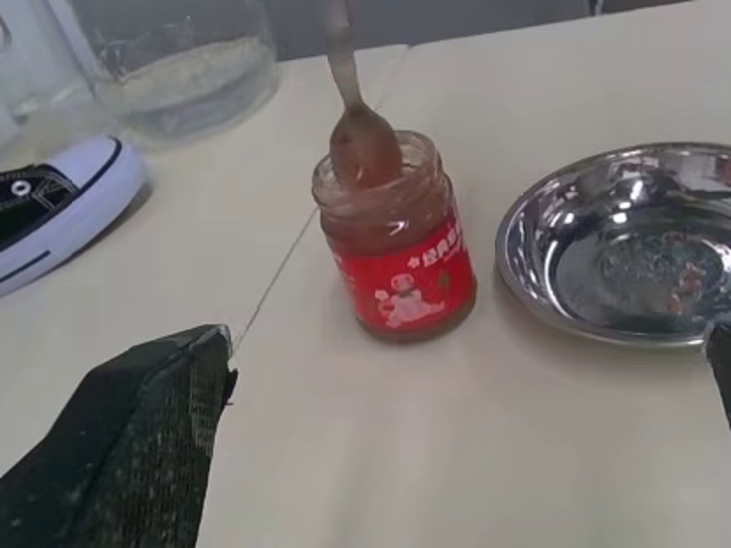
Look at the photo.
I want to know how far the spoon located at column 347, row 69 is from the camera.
The spoon located at column 347, row 69 sits about 26.4 cm away.

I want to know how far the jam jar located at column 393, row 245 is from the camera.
The jam jar located at column 393, row 245 sits about 28.2 cm away.

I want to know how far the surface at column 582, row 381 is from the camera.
The surface at column 582, row 381 sits about 27.0 cm away.

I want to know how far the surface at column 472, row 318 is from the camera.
The surface at column 472, row 318 sits about 31.7 cm away.

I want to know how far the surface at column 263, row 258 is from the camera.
The surface at column 263, row 258 sits about 41.0 cm away.

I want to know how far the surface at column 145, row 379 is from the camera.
The surface at column 145, row 379 sits about 7.5 cm away.

